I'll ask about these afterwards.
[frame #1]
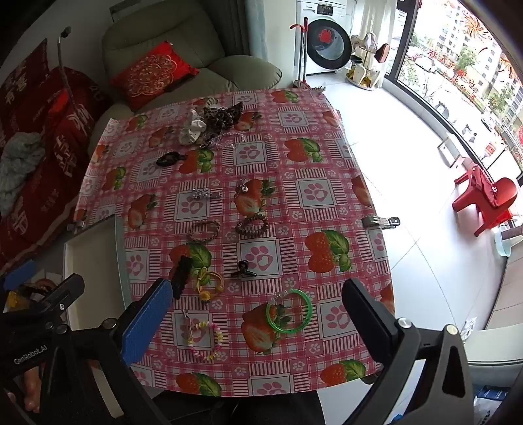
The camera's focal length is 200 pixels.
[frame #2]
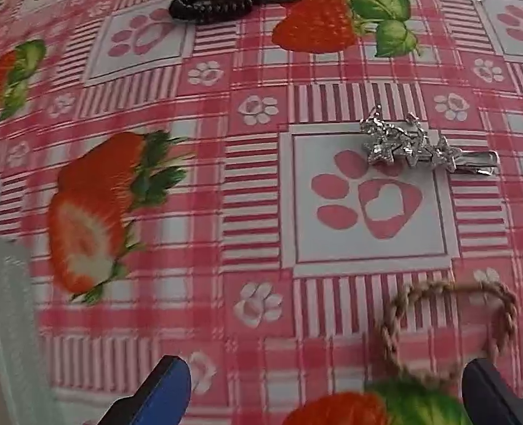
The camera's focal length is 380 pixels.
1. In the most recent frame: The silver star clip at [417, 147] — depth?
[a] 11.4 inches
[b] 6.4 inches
b
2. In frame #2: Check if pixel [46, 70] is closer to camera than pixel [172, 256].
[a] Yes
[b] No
b
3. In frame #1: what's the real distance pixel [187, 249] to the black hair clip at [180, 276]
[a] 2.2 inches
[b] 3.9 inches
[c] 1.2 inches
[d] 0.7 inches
a
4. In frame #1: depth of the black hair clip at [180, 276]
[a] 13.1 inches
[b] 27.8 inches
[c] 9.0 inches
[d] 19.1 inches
a
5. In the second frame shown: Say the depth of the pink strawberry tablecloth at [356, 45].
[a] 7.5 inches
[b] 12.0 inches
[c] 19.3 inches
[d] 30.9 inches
a
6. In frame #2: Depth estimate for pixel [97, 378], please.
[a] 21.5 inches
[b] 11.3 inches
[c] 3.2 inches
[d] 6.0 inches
d
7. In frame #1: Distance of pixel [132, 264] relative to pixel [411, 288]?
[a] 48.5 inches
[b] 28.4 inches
a
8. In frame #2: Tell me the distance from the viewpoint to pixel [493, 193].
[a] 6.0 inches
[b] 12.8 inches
a
